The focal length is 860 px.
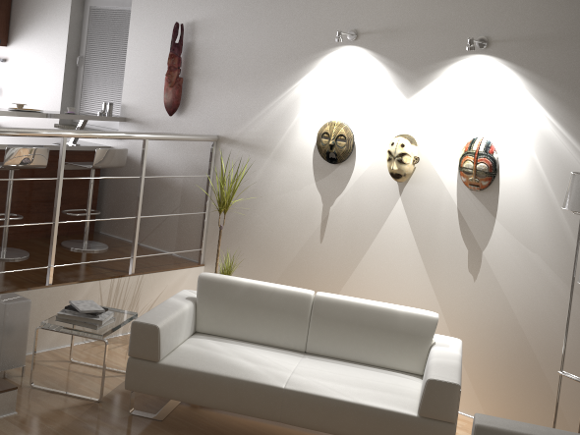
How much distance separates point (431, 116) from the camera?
18.8ft

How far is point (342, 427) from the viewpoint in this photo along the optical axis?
460 centimetres

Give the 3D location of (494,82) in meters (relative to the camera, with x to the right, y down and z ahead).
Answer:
(1.29, -0.85, 5.45)

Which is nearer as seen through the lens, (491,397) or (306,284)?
(491,397)

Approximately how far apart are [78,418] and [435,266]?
245 cm

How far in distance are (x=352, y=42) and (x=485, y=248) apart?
170cm

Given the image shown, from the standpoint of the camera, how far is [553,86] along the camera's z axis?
5236 millimetres

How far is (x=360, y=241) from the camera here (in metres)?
6.11

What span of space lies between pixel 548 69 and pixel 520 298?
1405mm

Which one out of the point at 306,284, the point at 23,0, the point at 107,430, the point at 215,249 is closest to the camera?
the point at 107,430

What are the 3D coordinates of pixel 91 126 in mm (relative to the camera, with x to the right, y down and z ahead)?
(-1868, -858, 7982)

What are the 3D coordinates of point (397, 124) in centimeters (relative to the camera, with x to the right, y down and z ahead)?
(73, -64, 588)

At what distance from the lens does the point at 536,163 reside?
5336mm

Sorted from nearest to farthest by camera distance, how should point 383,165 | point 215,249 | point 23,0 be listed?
point 383,165, point 215,249, point 23,0

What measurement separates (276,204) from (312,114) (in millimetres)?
747

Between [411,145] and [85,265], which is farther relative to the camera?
[85,265]

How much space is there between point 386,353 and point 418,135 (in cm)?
152

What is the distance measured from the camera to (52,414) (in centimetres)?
484

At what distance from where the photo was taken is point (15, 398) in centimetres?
477

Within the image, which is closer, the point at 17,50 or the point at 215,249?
the point at 215,249

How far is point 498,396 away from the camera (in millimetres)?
5584

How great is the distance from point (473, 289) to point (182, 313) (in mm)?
1868

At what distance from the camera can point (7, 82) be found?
27.9 feet
